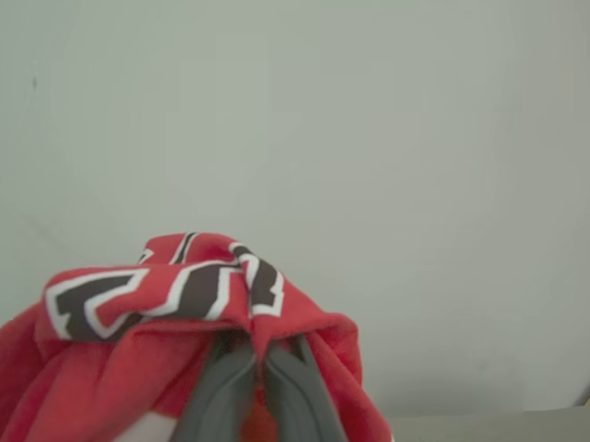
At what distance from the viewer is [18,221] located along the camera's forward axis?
16.54 inches

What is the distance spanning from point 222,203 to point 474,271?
1.466 feet

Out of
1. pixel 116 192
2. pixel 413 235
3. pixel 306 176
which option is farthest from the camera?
pixel 413 235

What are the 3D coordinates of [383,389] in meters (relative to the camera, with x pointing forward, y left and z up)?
(0.705, -0.167, -0.318)

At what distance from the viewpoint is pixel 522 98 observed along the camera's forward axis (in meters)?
0.582

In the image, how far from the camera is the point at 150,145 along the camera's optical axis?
17.51 inches

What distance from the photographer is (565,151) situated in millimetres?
640

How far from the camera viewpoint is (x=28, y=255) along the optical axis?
1.424 feet

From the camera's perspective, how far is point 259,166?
0.494 m

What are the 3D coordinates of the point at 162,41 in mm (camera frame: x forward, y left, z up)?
(419, 139, 186)

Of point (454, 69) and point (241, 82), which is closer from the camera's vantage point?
point (241, 82)

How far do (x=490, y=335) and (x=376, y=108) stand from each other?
1.655 ft

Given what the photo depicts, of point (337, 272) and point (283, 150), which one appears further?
point (337, 272)

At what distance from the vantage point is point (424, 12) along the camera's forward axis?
49.9cm

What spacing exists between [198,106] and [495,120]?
40.9 centimetres

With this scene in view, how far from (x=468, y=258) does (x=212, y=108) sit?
46.6cm

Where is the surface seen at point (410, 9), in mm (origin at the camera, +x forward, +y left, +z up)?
(492, -132, 244)

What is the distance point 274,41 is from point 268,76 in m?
0.036

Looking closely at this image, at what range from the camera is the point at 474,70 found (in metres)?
0.545

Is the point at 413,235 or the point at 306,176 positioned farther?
the point at 413,235

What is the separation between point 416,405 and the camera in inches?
29.43

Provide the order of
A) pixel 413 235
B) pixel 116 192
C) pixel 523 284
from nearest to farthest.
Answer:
pixel 116 192 < pixel 413 235 < pixel 523 284

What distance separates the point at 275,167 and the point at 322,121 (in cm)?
7.9
